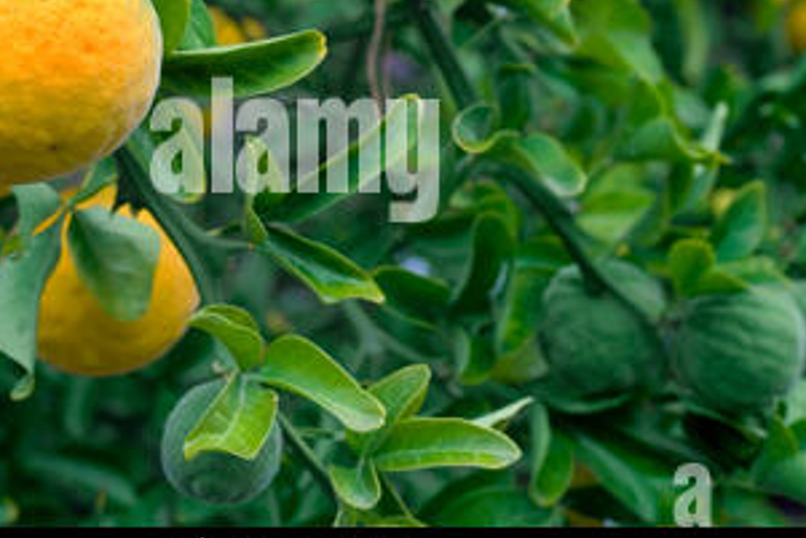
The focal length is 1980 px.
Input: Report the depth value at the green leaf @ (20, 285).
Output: 0.389 m
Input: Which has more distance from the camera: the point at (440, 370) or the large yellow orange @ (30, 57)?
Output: the point at (440, 370)
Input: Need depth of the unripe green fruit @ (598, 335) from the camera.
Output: 0.458 m
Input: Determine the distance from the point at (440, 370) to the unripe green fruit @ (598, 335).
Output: 0.040 m
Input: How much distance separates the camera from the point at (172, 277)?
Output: 0.420 m
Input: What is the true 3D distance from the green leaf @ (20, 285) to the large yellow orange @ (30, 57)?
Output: 0.061 m
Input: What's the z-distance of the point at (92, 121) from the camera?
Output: 0.350 m
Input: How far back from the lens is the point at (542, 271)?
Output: 0.475 m
